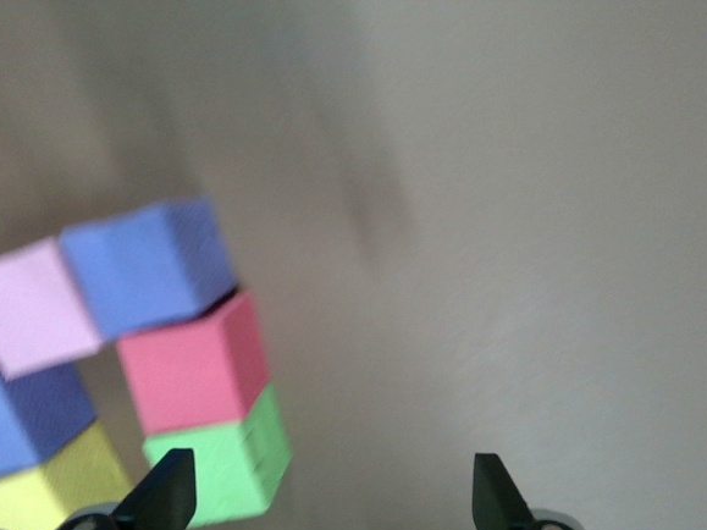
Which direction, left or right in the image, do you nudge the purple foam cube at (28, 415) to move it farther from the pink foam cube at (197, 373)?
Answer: left
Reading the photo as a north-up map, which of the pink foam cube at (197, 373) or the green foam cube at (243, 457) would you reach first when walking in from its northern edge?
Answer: the pink foam cube
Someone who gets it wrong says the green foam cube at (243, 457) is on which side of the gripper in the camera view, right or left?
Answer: right
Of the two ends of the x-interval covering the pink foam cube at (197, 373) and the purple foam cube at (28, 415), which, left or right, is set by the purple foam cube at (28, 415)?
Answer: left
